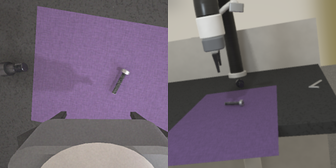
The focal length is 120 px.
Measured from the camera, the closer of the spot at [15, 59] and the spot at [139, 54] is the spot at [139, 54].
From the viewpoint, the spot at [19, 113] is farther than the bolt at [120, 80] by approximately 9 centimeters.
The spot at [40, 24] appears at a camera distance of 26 centimeters.
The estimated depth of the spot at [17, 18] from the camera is 27 centimeters.
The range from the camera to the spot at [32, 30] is 27 centimeters.
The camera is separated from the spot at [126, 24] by 22 centimeters.
